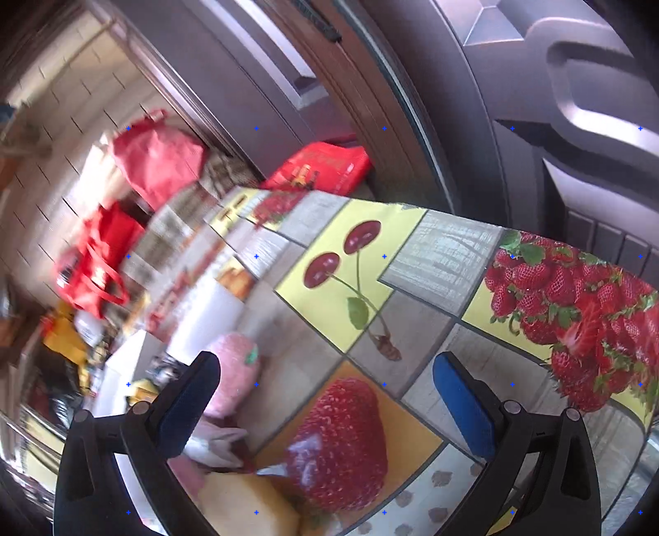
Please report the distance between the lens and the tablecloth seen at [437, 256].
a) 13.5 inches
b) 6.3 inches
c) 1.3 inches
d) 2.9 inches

b) 6.3 inches

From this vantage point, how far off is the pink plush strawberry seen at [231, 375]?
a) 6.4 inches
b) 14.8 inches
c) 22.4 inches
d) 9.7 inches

a) 6.4 inches

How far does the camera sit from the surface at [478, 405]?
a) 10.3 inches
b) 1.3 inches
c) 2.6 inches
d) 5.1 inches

c) 2.6 inches

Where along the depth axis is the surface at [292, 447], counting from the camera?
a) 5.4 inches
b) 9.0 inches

a) 5.4 inches

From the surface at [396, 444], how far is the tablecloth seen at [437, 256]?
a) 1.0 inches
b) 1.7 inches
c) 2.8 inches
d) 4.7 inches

d) 4.7 inches

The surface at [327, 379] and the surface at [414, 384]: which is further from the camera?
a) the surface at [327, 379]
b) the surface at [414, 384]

a) the surface at [327, 379]

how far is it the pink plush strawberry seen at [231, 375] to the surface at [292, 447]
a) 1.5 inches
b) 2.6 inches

b) 2.6 inches

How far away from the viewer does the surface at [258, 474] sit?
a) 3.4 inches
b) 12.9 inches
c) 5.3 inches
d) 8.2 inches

c) 5.3 inches

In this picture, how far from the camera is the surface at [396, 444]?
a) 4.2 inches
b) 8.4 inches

a) 4.2 inches

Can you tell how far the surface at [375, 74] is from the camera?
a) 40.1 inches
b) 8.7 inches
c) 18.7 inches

b) 8.7 inches

